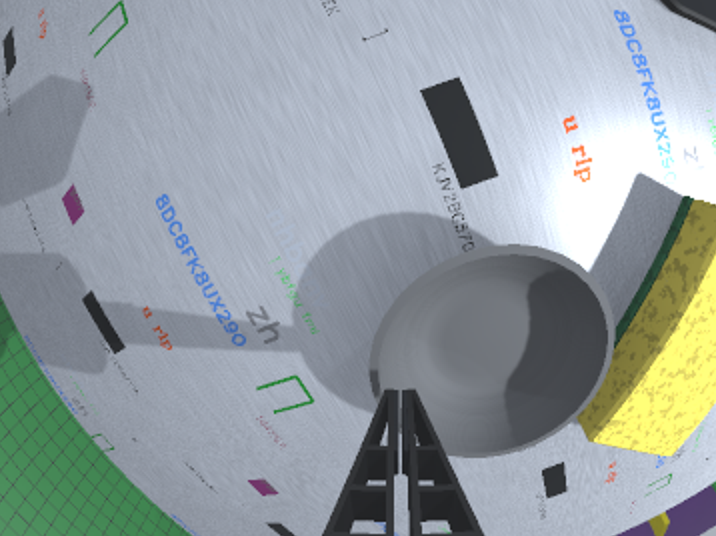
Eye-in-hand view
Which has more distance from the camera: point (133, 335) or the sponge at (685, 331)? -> Point (133, 335)
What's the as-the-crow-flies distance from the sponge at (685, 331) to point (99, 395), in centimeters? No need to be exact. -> 32 cm
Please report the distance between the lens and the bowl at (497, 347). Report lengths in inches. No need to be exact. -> 5 in
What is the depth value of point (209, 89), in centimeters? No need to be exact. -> 11 cm
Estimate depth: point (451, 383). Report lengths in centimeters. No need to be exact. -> 13 cm
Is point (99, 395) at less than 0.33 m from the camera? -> Yes
